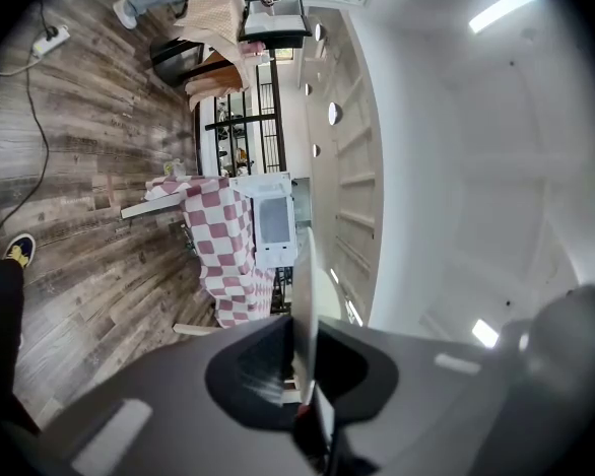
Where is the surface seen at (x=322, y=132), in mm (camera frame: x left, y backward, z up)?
(-846, -4491, 3509)

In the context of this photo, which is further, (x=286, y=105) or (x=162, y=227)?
(x=286, y=105)

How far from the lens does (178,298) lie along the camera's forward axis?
3.402 ft

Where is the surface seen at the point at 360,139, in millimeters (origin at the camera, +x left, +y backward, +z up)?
(-1780, -3692, 2740)

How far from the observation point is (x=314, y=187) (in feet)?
17.080

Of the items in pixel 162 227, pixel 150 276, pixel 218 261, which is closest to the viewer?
pixel 218 261

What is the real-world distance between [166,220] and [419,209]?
9.409ft

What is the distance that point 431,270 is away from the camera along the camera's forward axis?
2105 mm

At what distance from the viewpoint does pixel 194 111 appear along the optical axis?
1.275 meters

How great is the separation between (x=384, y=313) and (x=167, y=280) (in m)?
3.029

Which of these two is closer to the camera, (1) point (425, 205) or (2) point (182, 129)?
(2) point (182, 129)

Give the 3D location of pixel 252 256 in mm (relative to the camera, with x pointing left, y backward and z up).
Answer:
(260, -855, -106)

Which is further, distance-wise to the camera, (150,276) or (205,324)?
(205,324)

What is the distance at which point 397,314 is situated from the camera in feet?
7.718

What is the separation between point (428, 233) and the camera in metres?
1.905

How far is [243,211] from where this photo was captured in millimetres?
764

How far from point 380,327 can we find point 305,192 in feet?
16.079

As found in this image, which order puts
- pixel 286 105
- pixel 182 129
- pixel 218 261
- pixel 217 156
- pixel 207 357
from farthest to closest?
1. pixel 286 105
2. pixel 217 156
3. pixel 182 129
4. pixel 218 261
5. pixel 207 357

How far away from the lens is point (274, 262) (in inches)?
33.89

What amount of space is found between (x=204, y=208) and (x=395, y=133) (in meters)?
2.149

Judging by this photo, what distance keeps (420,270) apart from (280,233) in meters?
2.474

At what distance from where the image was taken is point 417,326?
251.3cm

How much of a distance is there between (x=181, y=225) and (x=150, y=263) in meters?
0.492
